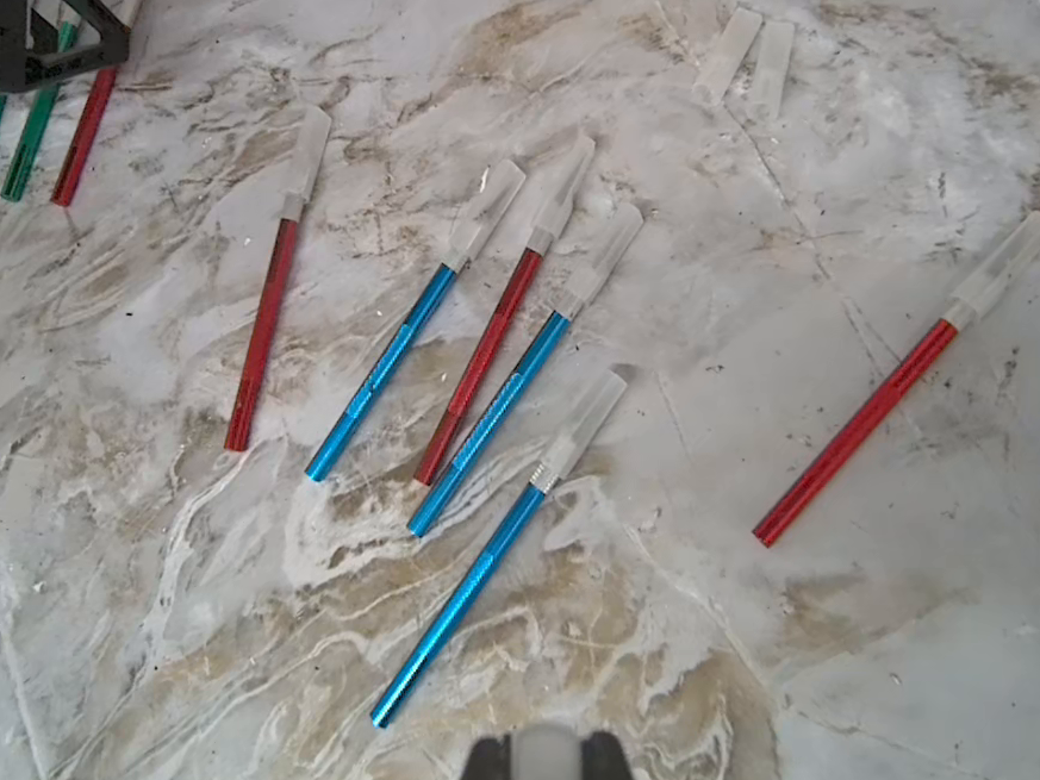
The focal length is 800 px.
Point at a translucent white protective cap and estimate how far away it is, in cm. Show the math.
Pixel: (599, 400)
Opposite edges: (539, 489), (617, 372)
Apparent size = √((617 − 539)² + (489 − 372)²) = 141 px
Physical size ≈ 4.8 cm
Distance = focal length × physical size ÷ apparent size = 800 × 4.8 ÷ 141 = 27.2 cm
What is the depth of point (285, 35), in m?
0.390
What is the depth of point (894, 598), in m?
0.258
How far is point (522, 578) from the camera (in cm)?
28.7
